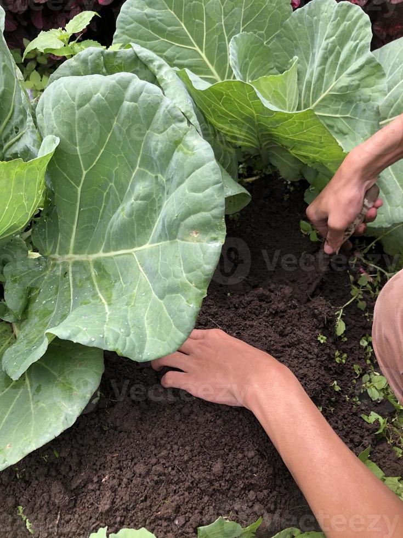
Calculate the distance from the wooden tool handle at column 363, row 211 to the garden hand tool at column 347, row 234.
About 48 mm
Give me the direct distance from point column 97, row 335 to point column 338, row 330.
About 410 mm
Give me the direct distance from point column 23, row 300 to point column 13, row 432.
About 159 mm
What's the distance from my viewpoint to the wooden tool handle?
About 964 mm
Point column 13, row 432 closer than the garden hand tool?
Yes
